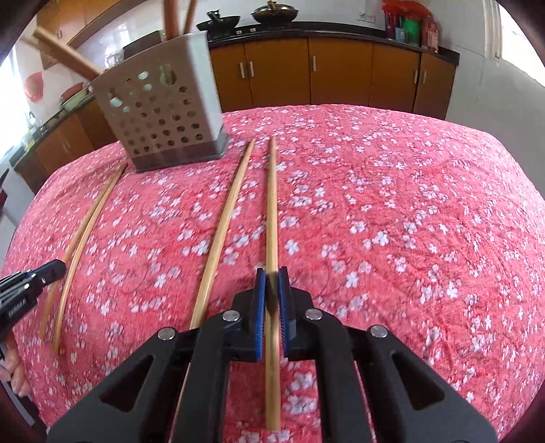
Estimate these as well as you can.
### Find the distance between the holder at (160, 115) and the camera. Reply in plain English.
Roughly 17.6 cm.

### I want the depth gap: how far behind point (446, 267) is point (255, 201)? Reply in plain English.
by 6.1 cm

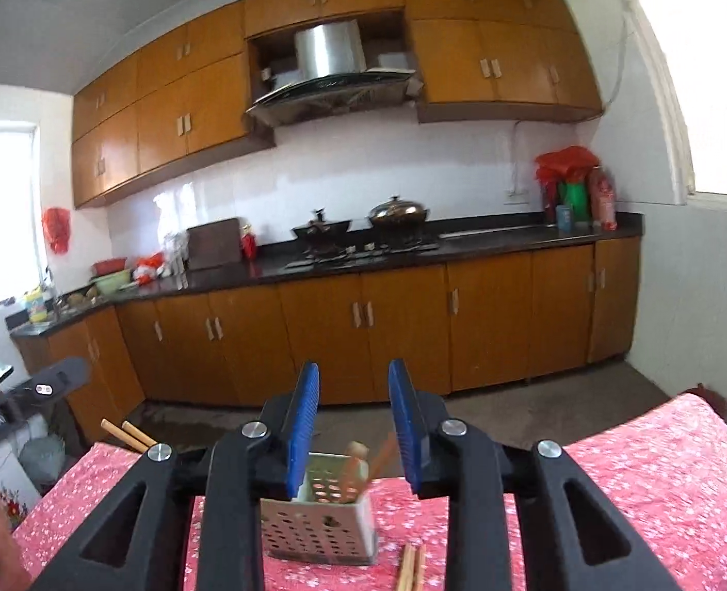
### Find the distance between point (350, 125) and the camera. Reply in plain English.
Roughly 172.6 cm.

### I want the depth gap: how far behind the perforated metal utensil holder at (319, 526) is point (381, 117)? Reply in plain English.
by 146.0 cm

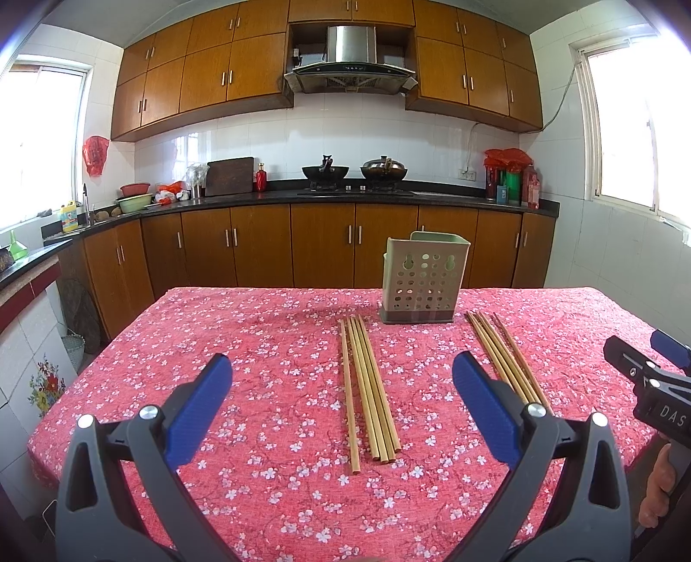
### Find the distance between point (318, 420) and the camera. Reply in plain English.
Roughly 24.6 cm.

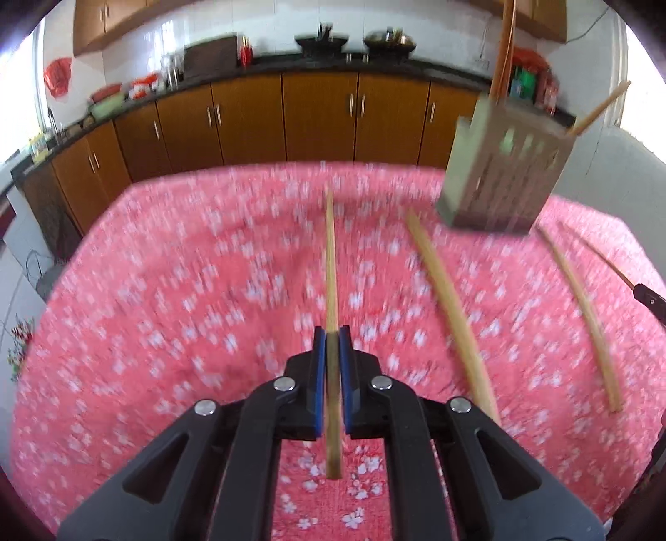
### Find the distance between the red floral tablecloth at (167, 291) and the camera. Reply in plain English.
Roughly 18.5 cm.

